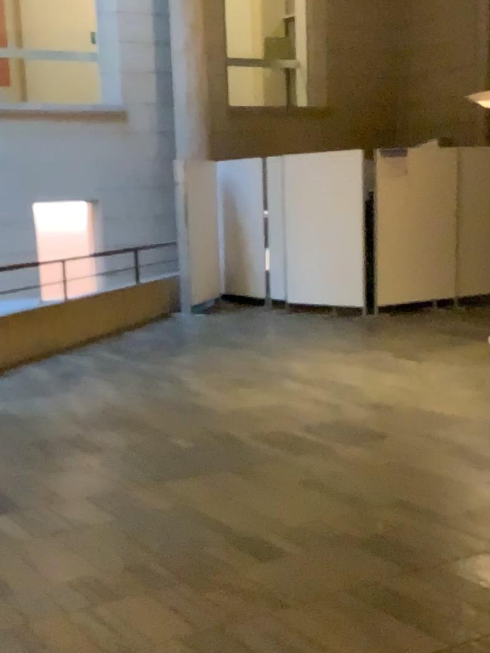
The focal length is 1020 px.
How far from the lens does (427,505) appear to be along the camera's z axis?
15.8ft

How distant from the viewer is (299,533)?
4.50 metres

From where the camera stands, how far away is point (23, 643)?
3470 millimetres

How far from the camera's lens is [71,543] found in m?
4.49

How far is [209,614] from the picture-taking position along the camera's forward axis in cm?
367
